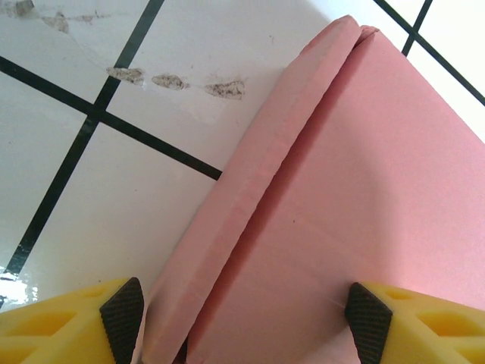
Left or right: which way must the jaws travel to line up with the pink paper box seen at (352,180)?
right
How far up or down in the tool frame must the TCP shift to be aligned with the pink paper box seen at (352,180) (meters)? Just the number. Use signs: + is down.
-0.036
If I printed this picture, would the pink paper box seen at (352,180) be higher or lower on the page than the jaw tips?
higher
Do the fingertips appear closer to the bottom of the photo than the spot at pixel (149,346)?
no
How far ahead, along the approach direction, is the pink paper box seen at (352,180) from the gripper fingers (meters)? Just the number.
0.007
